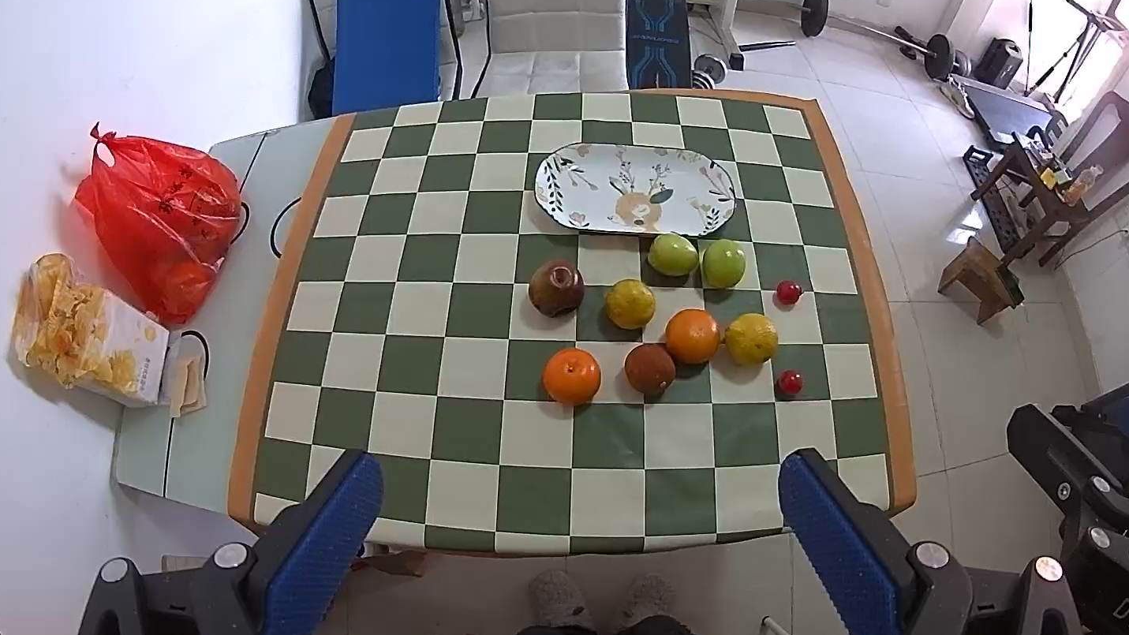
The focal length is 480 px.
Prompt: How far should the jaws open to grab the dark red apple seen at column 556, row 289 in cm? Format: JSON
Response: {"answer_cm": 6.6}

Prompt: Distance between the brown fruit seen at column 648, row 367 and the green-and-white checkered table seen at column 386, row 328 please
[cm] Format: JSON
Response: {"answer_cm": 32.6}

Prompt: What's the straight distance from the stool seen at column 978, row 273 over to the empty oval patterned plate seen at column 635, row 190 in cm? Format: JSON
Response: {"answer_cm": 142.3}

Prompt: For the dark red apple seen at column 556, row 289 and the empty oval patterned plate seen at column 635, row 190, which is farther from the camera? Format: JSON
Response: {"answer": "empty oval patterned plate"}

